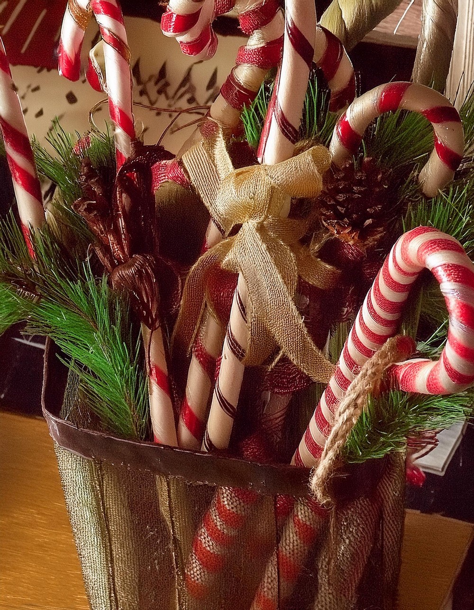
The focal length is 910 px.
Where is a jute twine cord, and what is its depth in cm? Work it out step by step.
Position in the image: (352, 414)
Edge pixels: (314, 494), (399, 335)
Span in the image = sqrt((399 - 314)**2 + (494 - 335)**2) = 180 px
Actual span ~ 11.2 cm
Distance from the camera = focal length * actual span / span in the image = 910 * 11.2 / 180 = 56.6 cm
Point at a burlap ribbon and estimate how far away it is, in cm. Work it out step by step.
Position in the image: (259, 251)
Edge pixels: (219, 132), (311, 377)
Span in the image = sqrt((311 - 219)**2 + (377 - 132)**2) = 262 px
Actual span ~ 17.5 cm
Distance from the camera = focal length * actual span / span in the image = 910 * 17.5 / 262 = 60.8 cm
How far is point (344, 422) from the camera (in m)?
0.567
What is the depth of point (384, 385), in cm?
57.6
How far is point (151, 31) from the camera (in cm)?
81.9
